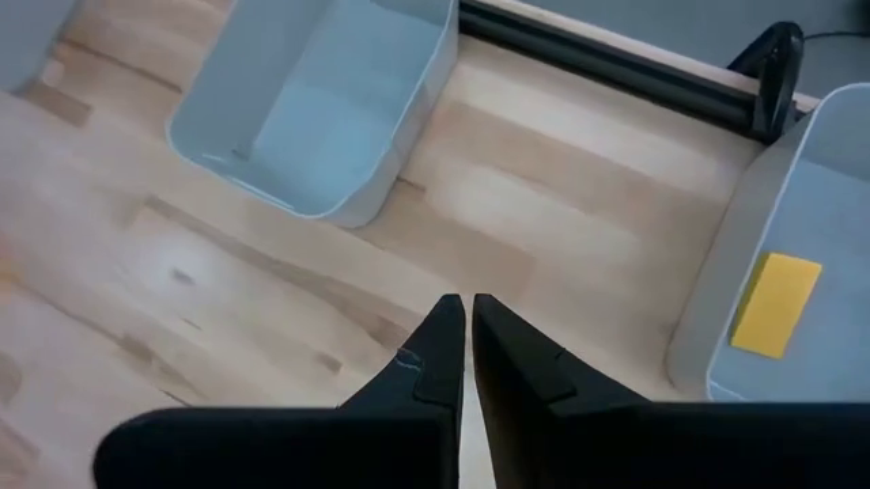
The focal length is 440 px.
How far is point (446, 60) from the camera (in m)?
0.324
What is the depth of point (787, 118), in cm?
28.0
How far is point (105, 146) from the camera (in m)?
0.389
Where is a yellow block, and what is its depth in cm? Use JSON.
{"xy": [775, 302], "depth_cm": 26.9}
